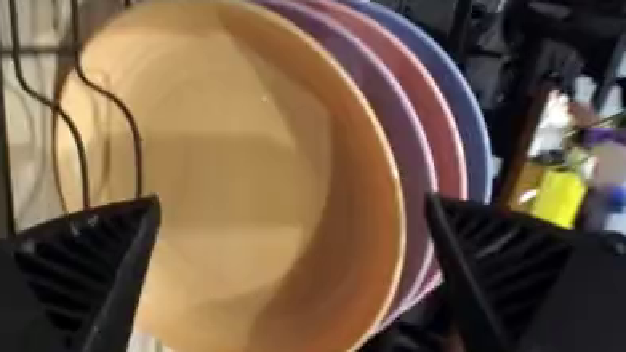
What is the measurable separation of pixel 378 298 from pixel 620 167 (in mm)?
2756

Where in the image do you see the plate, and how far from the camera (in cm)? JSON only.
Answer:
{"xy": [232, 189], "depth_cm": 28.7}

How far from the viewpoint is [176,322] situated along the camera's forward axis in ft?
0.998

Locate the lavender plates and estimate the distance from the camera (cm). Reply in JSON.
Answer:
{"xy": [433, 125], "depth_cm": 25.4}

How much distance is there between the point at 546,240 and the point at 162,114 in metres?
0.185

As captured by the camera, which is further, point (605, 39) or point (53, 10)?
point (605, 39)

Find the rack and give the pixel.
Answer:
[8,29]

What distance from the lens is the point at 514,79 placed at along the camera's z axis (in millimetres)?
1960

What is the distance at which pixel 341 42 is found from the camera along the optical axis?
0.772ft

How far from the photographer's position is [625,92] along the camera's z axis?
2.546 metres

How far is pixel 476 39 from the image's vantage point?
251.8 centimetres

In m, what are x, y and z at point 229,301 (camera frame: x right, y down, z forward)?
(-0.044, 0.066, 0.307)

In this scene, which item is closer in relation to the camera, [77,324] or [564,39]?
[77,324]

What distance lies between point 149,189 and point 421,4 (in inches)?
84.37

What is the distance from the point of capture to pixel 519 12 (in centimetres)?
198.2

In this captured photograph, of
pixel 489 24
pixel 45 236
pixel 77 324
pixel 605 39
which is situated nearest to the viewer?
pixel 77 324

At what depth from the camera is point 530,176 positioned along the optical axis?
1412mm

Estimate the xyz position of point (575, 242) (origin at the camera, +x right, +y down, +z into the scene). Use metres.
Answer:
(0.068, 0.017, 0.155)

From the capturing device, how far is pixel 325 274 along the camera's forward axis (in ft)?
0.937

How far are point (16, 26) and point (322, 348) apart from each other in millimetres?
202
